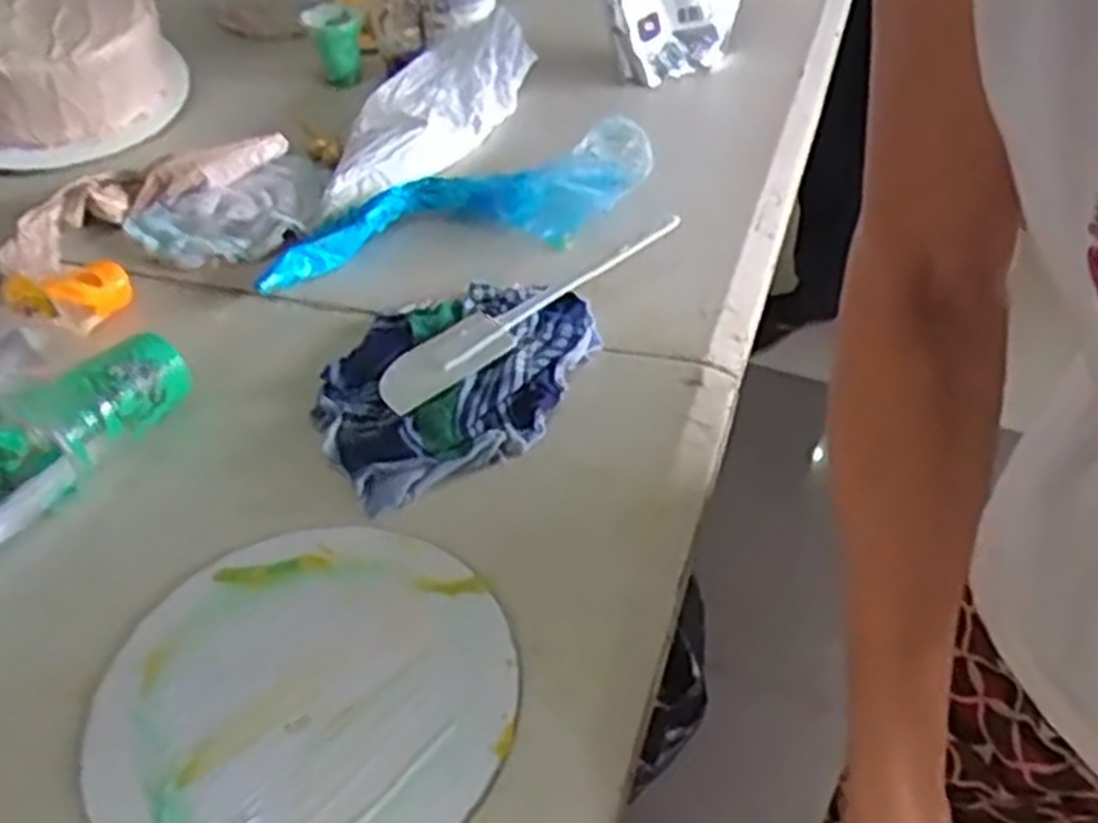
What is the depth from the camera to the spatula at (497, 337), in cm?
61.0
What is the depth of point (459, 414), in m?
0.579
